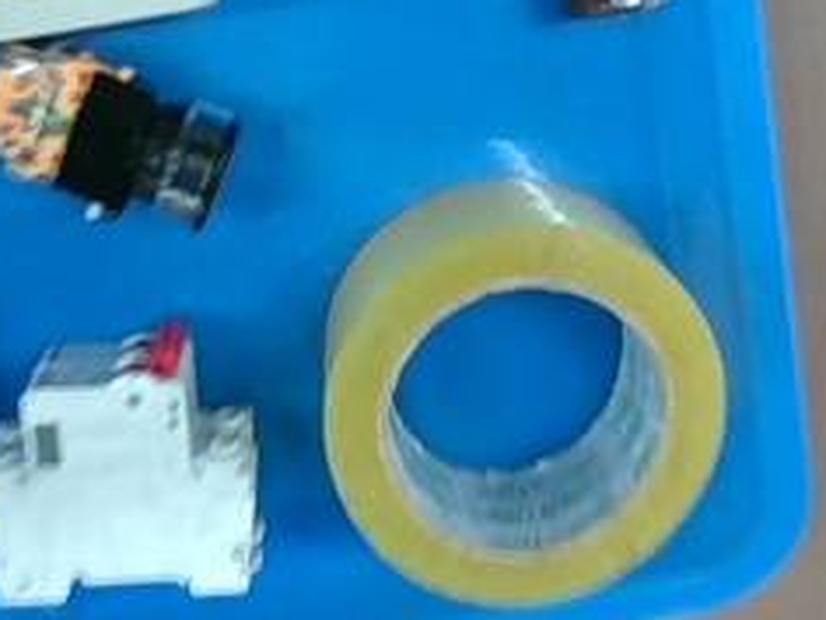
Splitting the picture with one vertical line so the white breaker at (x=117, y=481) and the tape land on different sides, which side gets the white breaker: right or left? left
When swapping the tape and the white breaker, which object travels toward the right of the frame: the white breaker or the tape? the white breaker
